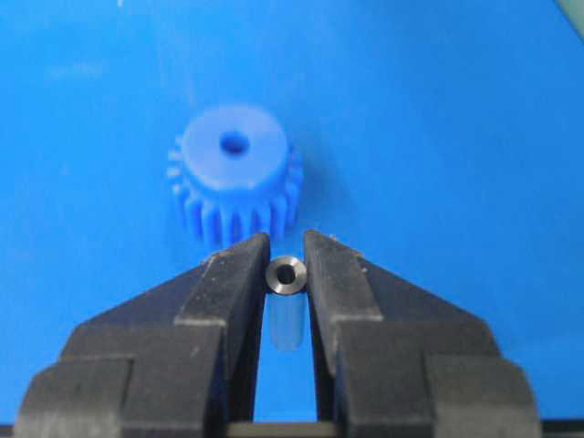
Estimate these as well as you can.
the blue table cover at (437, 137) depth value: 13 in
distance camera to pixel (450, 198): 12 in
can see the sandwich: N
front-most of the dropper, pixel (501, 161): not visible
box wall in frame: N
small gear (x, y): (234, 173)
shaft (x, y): (287, 275)
